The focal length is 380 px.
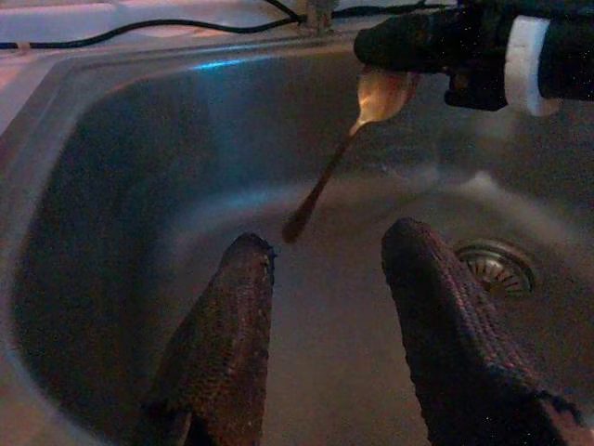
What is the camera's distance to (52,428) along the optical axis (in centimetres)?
10.1

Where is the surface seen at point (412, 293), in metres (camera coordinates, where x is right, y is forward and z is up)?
(0.025, 0.082, -0.015)

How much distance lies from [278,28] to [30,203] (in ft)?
1.114

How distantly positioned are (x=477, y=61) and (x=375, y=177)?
11.73 inches

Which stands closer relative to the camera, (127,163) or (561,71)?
(561,71)

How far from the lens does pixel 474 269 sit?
0.411 meters

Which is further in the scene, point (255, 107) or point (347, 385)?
point (255, 107)

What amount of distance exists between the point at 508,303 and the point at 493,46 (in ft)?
0.963

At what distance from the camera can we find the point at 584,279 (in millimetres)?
382

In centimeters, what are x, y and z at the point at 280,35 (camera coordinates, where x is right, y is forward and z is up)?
(-1.9, 40.2, 20.5)

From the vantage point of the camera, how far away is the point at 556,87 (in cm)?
15.3

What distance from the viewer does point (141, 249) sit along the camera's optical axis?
1.020 feet

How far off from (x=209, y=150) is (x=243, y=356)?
34.2 cm

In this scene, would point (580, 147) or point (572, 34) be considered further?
point (580, 147)

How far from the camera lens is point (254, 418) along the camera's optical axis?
0.214 ft

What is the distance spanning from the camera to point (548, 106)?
164 mm

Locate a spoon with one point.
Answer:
(342,147)

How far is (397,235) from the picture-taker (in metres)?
0.095
